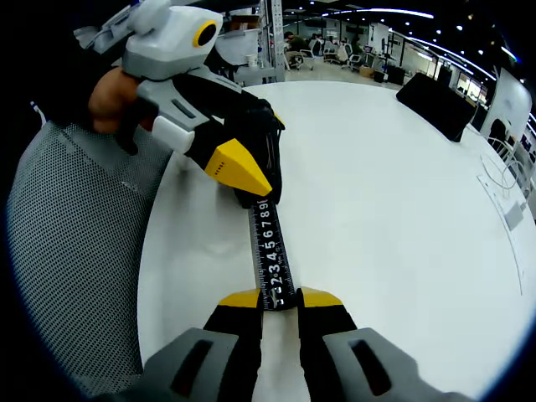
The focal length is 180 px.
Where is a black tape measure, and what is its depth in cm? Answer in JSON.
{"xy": [270, 261], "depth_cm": 12.7}
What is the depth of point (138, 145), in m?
0.198
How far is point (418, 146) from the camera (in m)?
0.228
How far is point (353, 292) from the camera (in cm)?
11.9
